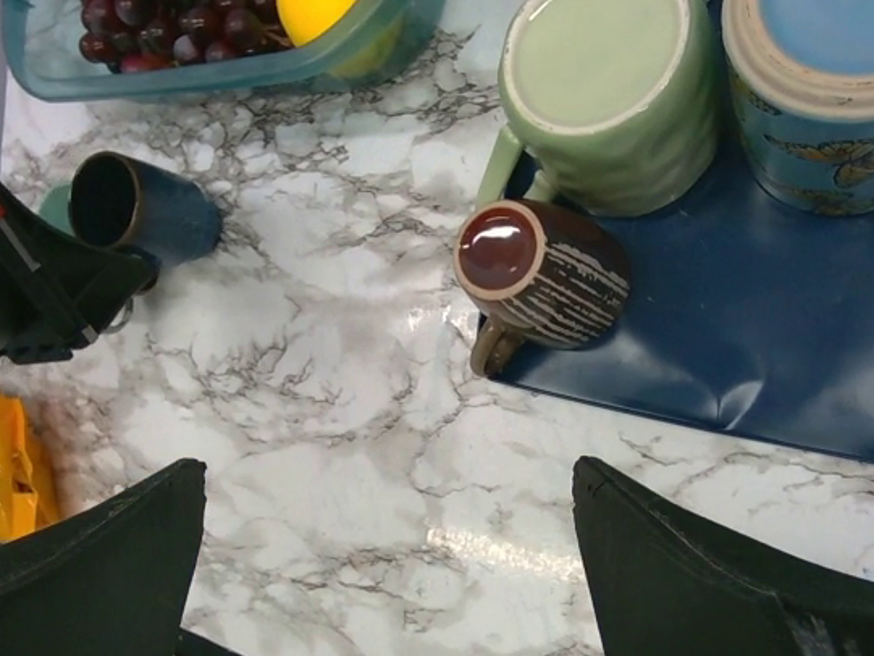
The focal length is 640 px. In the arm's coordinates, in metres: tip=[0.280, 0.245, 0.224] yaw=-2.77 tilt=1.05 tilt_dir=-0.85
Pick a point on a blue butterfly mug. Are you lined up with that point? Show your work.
Blue butterfly mug: at (831, 104)
Going straight down, the gripper lands at: (607, 454)
Error right in the image ≈ 0.098 m
Error up in the image ≈ 0.106 m
Image right, in the arm's axes = (cos(yaw), sin(yaw)) = (cos(-2.77), sin(-2.77)) = (-0.932, -0.363)
Image up, in the arm's axes = (-sin(yaw), cos(yaw)) = (0.363, -0.932)
Move = error right · image right + error up · image up = 0.098 · (-0.932, -0.363) + 0.106 · (0.363, -0.932) = (-0.053, -0.134) m
New position = tip + move = (0.280, 0.245) + (-0.053, -0.134) = (0.227, 0.111) m
Distance to move = √((-0.053)² + (-0.134)²) = 0.144 m
Lined up (within 0.02 m)? 0.144 ≥ 0.02, so no
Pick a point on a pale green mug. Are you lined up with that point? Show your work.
Pale green mug: at (608, 81)
Going straight down, the gripper lands at: (607, 454)
Error right in the image ≈ 0.030 m
Error up in the image ≈ 0.143 m
Image right, in the arm's axes = (cos(yaw), sin(yaw)) = (cos(-2.77), sin(-2.77)) = (-0.932, -0.363)
Image up, in the arm's axes = (-sin(yaw), cos(yaw)) = (0.363, -0.932)
Move = error right · image right + error up · image up = 0.030 · (-0.932, -0.363) + 0.143 · (0.363, -0.932) = (0.024, -0.144) m
New position = tip + move = (0.280, 0.245) + (0.024, -0.144) = (0.304, 0.101) m
Distance to move = √(0.024² + (-0.144)²) = 0.146 m
Lined up (within 0.02 m)? 0.146 ≥ 0.02, so no
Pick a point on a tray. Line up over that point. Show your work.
Tray: at (773, 323)
Going straight down, the gripper lands at: (607, 454)
Error right in the image ≈ 0.078 m
Error up in the image ≈ 0.060 m
Image right, in the arm's axes = (cos(yaw), sin(yaw)) = (cos(-2.77), sin(-2.77)) = (-0.932, -0.363)
Image up, in the arm's axes = (-sin(yaw), cos(yaw)) = (0.363, -0.932)
Move = error right · image right + error up · image up = 0.078 · (-0.932, -0.363) + 0.060 · (0.363, -0.932) = (-0.051, -0.084) m
New position = tip + move = (0.280, 0.245) + (-0.051, -0.084) = (0.229, 0.161) m
Distance to move = √((-0.051)² + (-0.084)²) = 0.098 m
Lined up before the move (within 0.02 m)? 0.098 ≥ 0.02, so no
